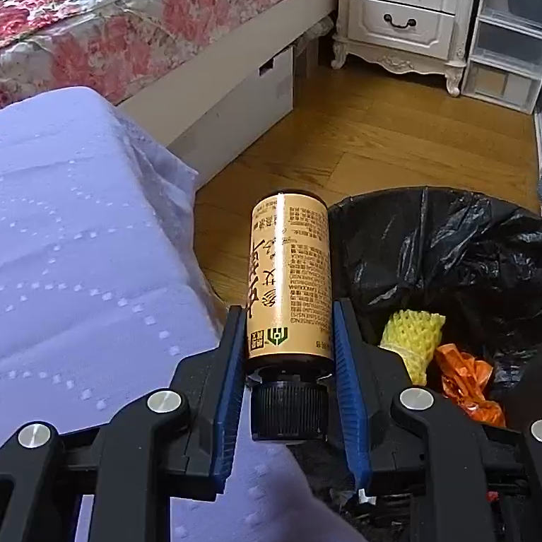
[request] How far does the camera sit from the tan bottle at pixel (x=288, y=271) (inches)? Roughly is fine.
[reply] The depth is 4 inches.
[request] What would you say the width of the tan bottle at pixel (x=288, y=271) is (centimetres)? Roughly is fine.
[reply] 2 centimetres, roughly.
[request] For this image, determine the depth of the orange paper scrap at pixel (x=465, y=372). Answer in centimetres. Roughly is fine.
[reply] Approximately 29 centimetres.
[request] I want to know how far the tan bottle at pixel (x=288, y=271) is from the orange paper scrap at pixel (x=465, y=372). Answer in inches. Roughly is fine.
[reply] Roughly 9 inches.
